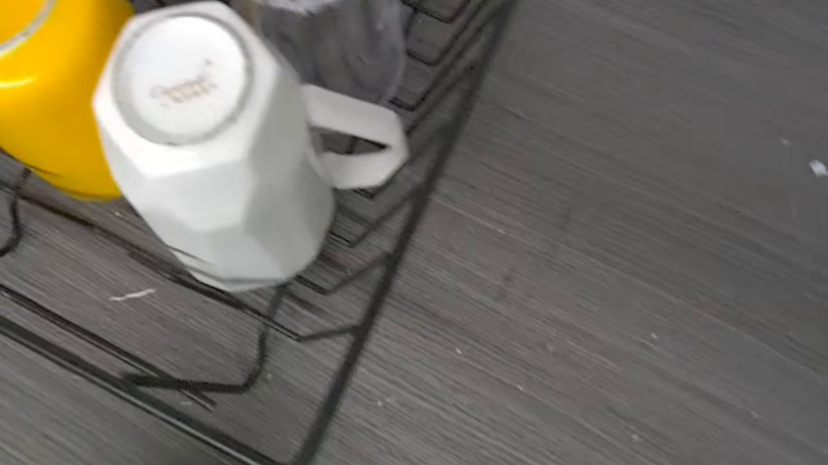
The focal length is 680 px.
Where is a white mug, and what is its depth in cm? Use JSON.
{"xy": [210, 118], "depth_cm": 21.6}
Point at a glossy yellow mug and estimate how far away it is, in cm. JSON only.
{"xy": [21, 9], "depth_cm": 24.5}
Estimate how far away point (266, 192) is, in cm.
23.3
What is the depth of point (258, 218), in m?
0.241
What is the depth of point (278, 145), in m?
0.226
